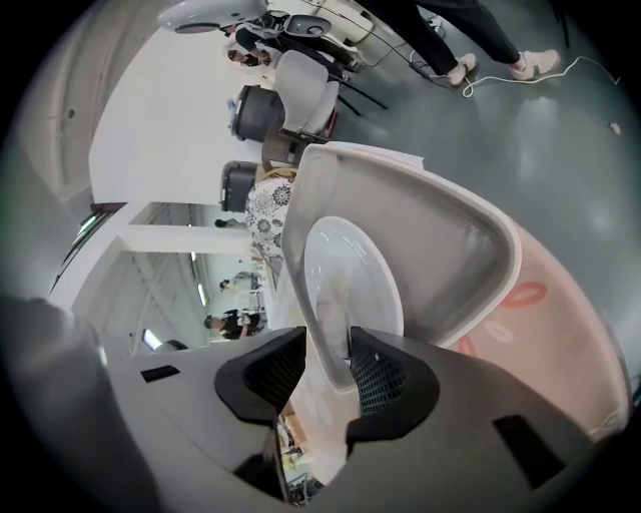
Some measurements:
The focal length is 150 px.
Input: Find the plate. Give the pixel, then the depth in millimeters. It may not be in the frame, in which case answer "can't see it".
Output: <366, 266>, 115 mm
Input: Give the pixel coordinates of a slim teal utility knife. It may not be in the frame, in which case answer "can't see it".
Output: can't see it
